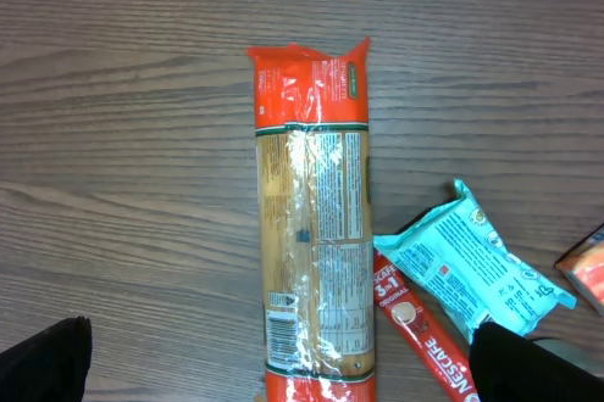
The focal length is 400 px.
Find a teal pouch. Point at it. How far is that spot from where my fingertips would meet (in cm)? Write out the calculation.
Where the fingertips would meet: pixel (282, 340), depth ~ 9.5 cm
Teal pouch: pixel (448, 251), depth ~ 27.7 cm
Ahead = object depth - fingertip depth = 27.7 - 9.5 = 18.2 cm
Right of the fingertips ~ 11.6 cm
Down from the fingertips ~ 0.4 cm
Straight-line distance = sqrt(ahead**2 + right**2 + down**2) = sqrt(18.2**2 + 11.6**2 + 0.4**2) = 21.6 cm
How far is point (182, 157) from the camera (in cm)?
32.5
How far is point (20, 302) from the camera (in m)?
0.351
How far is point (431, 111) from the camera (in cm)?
29.9
